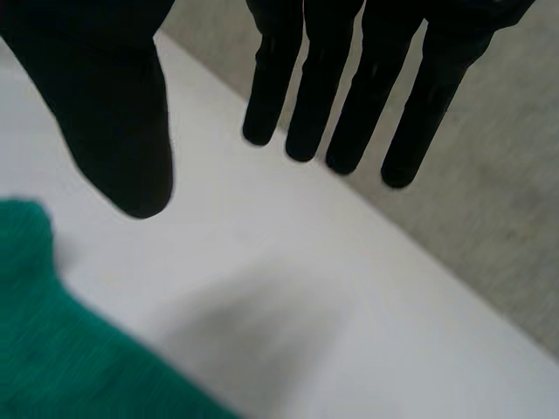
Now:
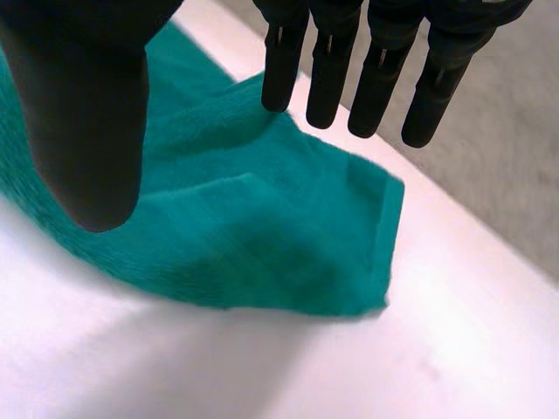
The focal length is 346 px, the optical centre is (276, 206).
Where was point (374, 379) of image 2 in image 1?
out of view
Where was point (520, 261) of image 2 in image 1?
[492, 316]
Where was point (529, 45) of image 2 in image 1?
[487, 111]
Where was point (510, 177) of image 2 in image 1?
[478, 232]
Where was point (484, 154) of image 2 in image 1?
[453, 210]
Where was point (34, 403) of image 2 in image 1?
out of view
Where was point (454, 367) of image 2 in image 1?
out of view
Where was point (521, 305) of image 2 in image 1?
[496, 366]
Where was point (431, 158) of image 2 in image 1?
[403, 212]
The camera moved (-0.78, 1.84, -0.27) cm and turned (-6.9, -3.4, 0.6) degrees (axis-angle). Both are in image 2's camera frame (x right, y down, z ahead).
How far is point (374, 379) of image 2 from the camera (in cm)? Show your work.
In image 1: out of view, so can't triangulate
Estimated depth ≈ 23.0 cm
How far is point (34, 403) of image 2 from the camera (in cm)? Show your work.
In image 1: out of view, so can't triangulate
Estimated depth ≈ 14.3 cm
